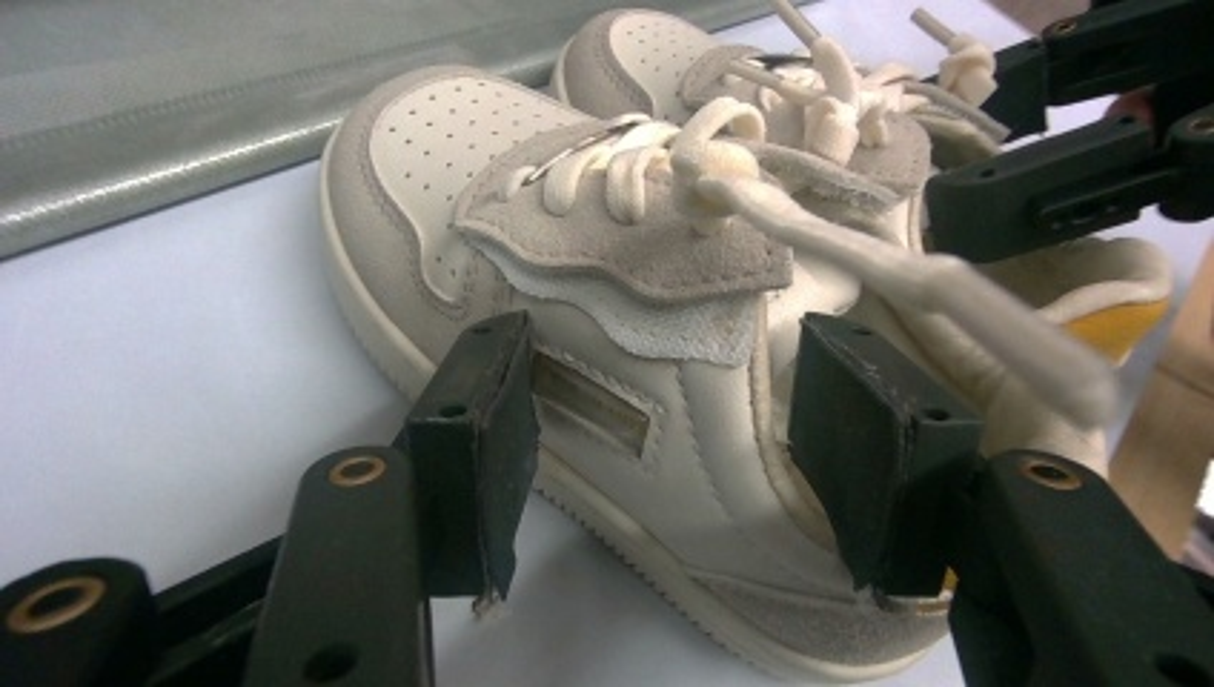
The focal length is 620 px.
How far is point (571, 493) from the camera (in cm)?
10.5
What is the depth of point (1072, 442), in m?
0.084
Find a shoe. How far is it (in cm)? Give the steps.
Location: (508, 204)
Edges: (551, 495), (815, 158)
Size in pixels = sqrt((815 - 551)**2 + (495 - 158)**2) = 428 px
Actual size ~ 7.1 cm
Distance = focal length * actual size / size in pixels = 620 * 7.1 / 428 = 10.3 cm
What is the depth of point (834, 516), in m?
0.080
